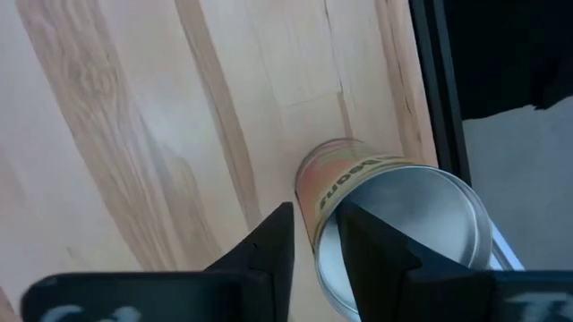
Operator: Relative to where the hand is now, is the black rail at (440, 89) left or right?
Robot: right
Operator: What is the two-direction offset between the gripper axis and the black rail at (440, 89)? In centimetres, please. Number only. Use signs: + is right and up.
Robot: 9.4, 3.5
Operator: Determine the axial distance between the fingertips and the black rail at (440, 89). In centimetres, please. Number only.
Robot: 10.9
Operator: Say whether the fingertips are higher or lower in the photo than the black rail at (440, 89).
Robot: lower
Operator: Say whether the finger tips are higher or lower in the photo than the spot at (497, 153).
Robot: lower
